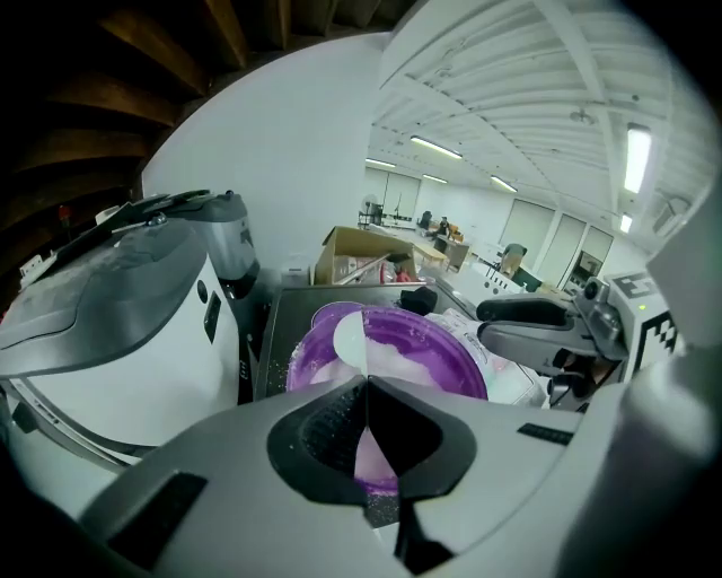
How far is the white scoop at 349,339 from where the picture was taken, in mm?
about 134 millimeters
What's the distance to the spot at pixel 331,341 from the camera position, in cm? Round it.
about 18 centimeters
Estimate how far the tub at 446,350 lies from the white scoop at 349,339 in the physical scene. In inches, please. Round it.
about 5 inches
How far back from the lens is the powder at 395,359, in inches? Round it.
about 8 inches
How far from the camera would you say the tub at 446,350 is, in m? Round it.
about 0.17 meters
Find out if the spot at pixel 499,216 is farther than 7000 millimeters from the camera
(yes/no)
no
